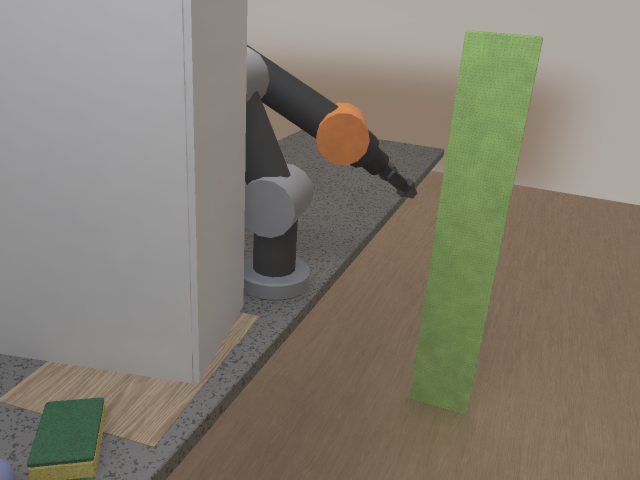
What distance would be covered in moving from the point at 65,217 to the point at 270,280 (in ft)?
1.31

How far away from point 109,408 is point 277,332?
29.5cm

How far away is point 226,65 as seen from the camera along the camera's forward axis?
785mm

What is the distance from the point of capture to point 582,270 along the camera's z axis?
11.313ft

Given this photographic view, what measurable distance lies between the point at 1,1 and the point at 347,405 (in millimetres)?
1832

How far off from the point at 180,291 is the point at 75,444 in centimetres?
21.9

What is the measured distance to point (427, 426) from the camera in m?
2.12

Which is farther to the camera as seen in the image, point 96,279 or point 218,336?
point 218,336

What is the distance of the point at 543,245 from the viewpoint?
3.77m

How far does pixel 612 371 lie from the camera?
2511 millimetres

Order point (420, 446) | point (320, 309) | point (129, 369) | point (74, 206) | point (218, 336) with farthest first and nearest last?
1. point (320, 309)
2. point (420, 446)
3. point (218, 336)
4. point (129, 369)
5. point (74, 206)

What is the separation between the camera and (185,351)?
0.81 metres

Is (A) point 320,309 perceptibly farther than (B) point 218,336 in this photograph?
Yes

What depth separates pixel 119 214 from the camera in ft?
2.45

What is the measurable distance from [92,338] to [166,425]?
17.8 cm

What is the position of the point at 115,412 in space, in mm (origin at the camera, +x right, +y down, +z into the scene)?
(-268, 226, 769)

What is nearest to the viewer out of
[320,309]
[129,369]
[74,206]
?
[74,206]

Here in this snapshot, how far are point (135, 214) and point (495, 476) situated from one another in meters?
1.64

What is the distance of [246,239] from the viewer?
1.31 metres

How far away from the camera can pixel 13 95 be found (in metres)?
0.71

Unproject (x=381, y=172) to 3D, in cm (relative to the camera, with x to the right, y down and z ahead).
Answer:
(12.9, -14.2, 122.8)

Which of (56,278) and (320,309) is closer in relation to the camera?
(56,278)

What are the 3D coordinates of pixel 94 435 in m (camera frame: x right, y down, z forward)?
(-0.265, 0.229, 0.687)
